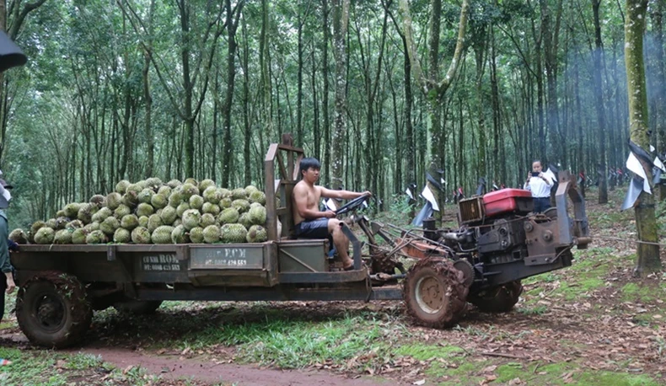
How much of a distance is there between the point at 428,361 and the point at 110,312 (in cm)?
569

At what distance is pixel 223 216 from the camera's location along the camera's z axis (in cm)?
598

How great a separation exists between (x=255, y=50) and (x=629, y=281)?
2165 centimetres

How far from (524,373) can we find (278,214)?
3258 mm

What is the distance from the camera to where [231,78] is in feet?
54.2

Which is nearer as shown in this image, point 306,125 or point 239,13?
point 239,13

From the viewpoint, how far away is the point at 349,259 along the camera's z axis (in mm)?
6059

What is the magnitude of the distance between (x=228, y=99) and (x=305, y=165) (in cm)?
1124

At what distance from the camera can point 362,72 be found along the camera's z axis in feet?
83.5

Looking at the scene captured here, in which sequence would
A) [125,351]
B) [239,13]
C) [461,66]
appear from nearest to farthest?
[125,351]
[239,13]
[461,66]

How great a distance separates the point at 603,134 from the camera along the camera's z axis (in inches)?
797

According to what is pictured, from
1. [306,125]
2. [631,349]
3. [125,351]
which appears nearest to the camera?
[631,349]

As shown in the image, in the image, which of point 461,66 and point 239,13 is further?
point 461,66

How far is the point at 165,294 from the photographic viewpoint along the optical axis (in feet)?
21.0

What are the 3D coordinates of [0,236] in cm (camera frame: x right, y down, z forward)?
(-400, 52, 598)

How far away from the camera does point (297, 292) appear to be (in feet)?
20.0

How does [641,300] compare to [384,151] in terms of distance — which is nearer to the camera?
[641,300]

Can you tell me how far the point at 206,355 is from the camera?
5.64 meters

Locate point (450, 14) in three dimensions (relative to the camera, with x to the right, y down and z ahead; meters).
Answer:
(3.61, -5.48, 15.27)

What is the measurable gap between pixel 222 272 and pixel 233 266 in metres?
0.15

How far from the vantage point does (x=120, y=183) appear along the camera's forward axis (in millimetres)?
6715

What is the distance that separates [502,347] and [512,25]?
65.8ft

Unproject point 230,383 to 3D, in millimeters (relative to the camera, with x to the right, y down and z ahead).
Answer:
(-956, 1774, 4637)
